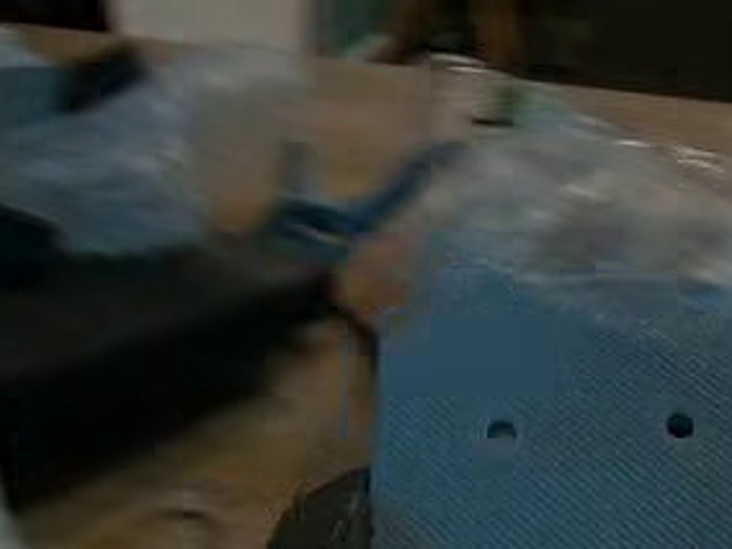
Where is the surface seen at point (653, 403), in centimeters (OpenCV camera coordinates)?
(2.9, 1.3, 10.2)

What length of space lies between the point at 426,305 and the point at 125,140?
0.244 meters

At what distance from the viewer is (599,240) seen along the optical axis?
1.024 feet

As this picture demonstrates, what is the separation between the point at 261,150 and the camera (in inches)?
14.12

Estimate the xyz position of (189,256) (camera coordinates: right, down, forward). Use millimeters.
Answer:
(-53, -5, 334)

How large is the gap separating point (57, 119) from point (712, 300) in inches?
11.56

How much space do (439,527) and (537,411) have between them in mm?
15

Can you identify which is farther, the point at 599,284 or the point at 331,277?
the point at 331,277

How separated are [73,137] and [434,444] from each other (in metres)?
0.270

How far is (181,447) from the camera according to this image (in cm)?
30.4

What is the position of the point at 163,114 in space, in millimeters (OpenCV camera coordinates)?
(-63, -50, 352)

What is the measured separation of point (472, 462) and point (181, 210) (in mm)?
236

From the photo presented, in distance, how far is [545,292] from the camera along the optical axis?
0.113 m

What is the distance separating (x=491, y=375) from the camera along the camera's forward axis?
4.26 inches

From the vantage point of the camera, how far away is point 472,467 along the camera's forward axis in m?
0.102

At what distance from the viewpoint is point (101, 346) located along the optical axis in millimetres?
299

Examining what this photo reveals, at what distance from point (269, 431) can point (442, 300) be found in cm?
19.9

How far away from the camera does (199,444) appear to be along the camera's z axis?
304 mm

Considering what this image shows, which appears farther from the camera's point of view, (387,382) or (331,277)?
(331,277)

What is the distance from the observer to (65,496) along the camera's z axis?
28.8cm
